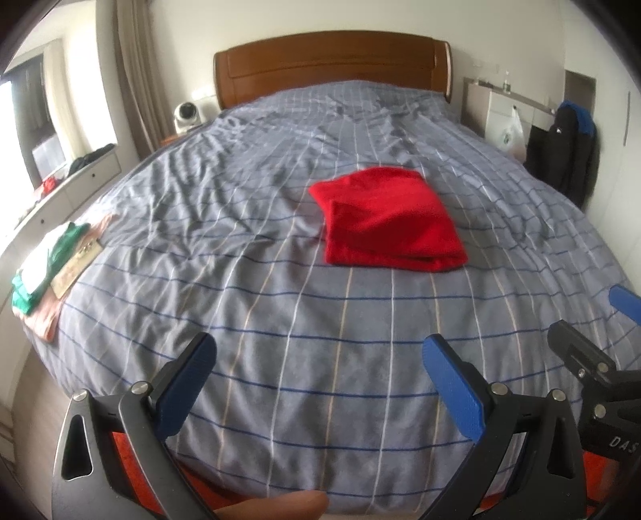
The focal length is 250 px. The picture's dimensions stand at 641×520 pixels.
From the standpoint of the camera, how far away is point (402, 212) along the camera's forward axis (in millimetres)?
287

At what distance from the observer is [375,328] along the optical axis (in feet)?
0.755

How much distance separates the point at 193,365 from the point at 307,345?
15.6cm

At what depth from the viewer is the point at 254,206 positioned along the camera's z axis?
0.419 m

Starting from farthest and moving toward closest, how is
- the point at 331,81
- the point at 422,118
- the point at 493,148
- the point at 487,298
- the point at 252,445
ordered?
the point at 331,81, the point at 422,118, the point at 493,148, the point at 487,298, the point at 252,445

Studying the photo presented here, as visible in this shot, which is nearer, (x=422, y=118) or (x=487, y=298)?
(x=487, y=298)

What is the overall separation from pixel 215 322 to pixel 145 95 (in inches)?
98.45

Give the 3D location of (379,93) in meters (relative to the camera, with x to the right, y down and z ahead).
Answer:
(0.359, -1.013, 1.162)

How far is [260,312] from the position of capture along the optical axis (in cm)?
25.9

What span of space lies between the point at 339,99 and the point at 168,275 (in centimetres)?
132.7

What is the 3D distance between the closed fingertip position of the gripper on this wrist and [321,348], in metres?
0.103

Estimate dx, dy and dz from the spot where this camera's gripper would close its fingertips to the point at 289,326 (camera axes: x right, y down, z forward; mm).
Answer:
(-30, 28, 111)

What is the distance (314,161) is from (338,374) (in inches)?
19.57

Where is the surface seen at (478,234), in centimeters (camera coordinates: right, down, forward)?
(25.5, -4.8, 32.8)

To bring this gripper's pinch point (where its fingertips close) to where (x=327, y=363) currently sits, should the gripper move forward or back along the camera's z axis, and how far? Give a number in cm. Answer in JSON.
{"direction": "forward", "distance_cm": 8.1}

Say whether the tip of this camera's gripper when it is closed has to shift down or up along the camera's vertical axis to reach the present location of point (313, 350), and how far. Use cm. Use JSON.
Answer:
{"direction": "down", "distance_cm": 4.7}

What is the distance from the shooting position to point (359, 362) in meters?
0.209

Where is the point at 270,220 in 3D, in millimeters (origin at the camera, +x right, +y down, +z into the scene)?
(-79, -71, 386)

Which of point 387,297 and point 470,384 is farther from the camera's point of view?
point 387,297

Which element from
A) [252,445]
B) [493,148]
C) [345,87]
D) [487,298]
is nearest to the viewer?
[252,445]

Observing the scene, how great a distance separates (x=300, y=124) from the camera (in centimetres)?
91.8

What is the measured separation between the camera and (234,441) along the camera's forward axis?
0.169m

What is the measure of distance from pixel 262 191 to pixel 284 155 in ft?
0.716

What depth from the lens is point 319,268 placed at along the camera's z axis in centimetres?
29.7

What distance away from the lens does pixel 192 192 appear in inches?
19.91

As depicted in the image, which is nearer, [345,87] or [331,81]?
[345,87]

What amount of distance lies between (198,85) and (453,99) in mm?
2224
